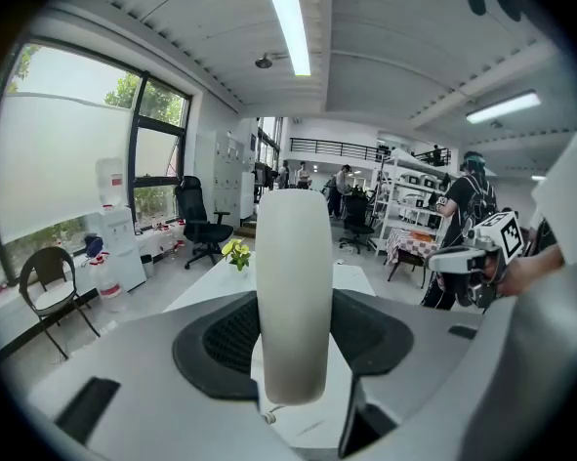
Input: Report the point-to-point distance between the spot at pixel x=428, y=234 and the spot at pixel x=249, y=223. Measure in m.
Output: From the spot at pixel x=428, y=234 to the spot at pixel x=249, y=223 it is 3.29 m.
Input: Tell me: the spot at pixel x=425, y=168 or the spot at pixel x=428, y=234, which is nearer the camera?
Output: Between the spot at pixel x=425, y=168 and the spot at pixel x=428, y=234, the one that comes first in depth is the spot at pixel x=428, y=234.
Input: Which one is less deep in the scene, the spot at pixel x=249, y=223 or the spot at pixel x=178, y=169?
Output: Of the spot at pixel x=249, y=223 and the spot at pixel x=178, y=169, the shallower in depth is the spot at pixel x=178, y=169.
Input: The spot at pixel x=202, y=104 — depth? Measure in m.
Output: The spot at pixel x=202, y=104 lies at roughly 1.77 m from the camera.
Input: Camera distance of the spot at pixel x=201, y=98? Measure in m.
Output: The distance from the camera to the spot at pixel x=201, y=98 is 1.70 m.
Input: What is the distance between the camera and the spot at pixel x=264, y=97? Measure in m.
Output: The image puts the spot at pixel x=264, y=97 at a depth of 2.37 m.
